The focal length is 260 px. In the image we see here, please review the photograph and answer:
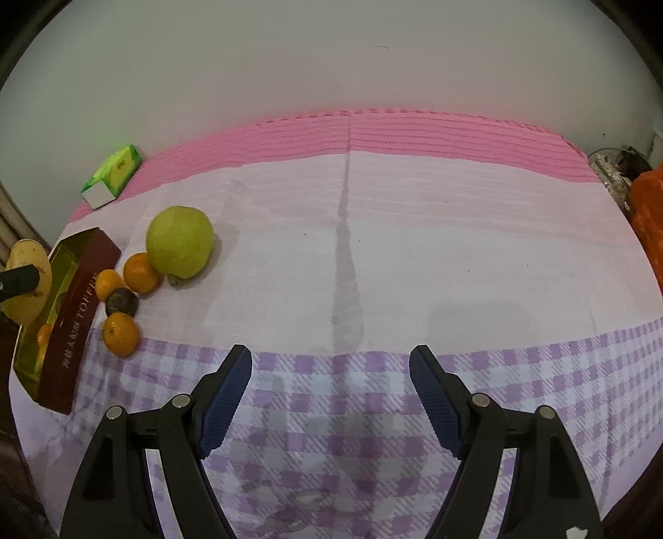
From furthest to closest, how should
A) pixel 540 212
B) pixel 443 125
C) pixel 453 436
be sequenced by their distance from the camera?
pixel 443 125 > pixel 540 212 > pixel 453 436

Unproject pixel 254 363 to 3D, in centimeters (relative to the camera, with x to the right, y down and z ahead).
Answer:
(-5.2, 5.6, 16.4)

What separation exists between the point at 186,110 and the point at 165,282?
0.360 metres

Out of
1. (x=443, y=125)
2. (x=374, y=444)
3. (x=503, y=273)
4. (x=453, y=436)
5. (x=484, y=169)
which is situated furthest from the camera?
(x=443, y=125)

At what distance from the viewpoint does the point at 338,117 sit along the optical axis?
353mm

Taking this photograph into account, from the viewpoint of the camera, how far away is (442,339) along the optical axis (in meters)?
0.158

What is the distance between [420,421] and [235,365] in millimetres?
108

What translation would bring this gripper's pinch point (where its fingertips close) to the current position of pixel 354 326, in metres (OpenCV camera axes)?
(0.014, -0.007, 0.034)

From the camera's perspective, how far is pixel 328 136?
1.052 feet

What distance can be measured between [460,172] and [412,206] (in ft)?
0.320

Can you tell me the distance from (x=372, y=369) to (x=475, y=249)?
136mm

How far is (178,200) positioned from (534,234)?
1.397 ft

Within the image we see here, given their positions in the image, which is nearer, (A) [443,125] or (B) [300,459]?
(B) [300,459]

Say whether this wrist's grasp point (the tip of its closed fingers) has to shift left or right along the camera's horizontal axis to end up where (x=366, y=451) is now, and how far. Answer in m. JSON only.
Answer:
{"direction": "right", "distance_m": 0.019}

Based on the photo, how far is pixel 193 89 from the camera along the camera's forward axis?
0.308 m

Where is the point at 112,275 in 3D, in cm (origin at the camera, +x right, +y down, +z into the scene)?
(-23.1, -0.6, 19.9)

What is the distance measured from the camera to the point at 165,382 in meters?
0.160

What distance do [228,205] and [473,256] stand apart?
253mm

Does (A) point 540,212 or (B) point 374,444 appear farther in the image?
(A) point 540,212

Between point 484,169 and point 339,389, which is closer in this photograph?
point 339,389

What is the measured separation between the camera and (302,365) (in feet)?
0.528

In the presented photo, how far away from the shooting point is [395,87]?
318 millimetres

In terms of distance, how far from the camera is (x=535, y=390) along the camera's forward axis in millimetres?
124

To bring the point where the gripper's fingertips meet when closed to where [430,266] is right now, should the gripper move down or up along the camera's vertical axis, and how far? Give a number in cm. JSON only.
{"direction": "up", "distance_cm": 4.8}

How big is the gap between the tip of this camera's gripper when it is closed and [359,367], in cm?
2.8

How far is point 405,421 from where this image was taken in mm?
127

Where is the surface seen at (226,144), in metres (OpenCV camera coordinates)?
(-0.172, -0.229, 0.357)
